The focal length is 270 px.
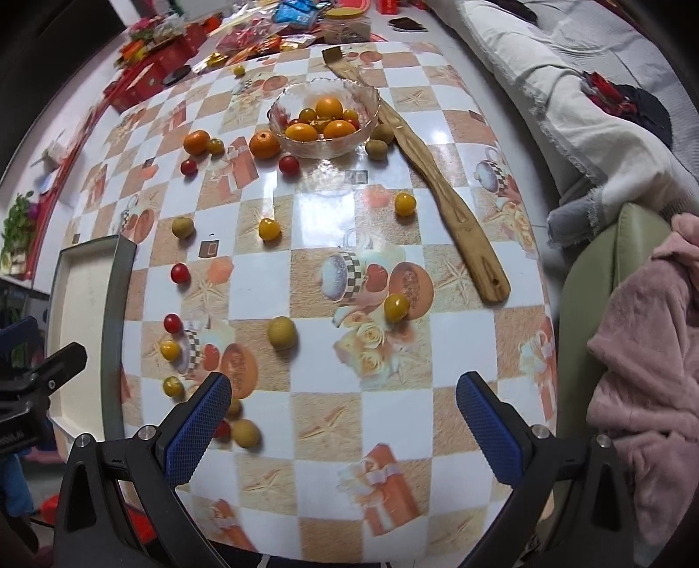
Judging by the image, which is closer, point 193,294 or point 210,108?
point 193,294

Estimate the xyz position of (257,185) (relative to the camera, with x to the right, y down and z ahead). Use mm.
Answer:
(-97, -128, 275)

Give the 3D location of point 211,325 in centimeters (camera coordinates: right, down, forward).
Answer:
(-13.1, 2.7, 24.5)

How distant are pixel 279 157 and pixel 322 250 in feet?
0.45

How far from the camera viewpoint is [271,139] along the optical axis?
26.0 cm

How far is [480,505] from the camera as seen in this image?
179mm

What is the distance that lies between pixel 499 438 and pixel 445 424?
16.1cm

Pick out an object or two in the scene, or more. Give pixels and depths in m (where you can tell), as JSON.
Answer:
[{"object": "long wooden paddle", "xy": [441, 195], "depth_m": 0.243}, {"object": "green-yellow fruit", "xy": [247, 434], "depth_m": 0.200}, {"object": "glass bowl", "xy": [367, 103]}]

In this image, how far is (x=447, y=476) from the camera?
0.636ft

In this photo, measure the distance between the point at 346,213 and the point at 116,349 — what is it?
1.044 ft

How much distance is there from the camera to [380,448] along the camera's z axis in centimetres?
20.8

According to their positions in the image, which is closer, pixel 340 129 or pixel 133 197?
pixel 340 129

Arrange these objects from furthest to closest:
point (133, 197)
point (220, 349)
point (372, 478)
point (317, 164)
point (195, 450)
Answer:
point (133, 197)
point (317, 164)
point (220, 349)
point (372, 478)
point (195, 450)

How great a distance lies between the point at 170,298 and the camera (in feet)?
0.84

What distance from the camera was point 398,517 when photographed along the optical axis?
0.19 metres

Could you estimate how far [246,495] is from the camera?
0.20m

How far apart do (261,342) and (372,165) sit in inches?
8.57

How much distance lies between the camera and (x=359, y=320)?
23.5cm
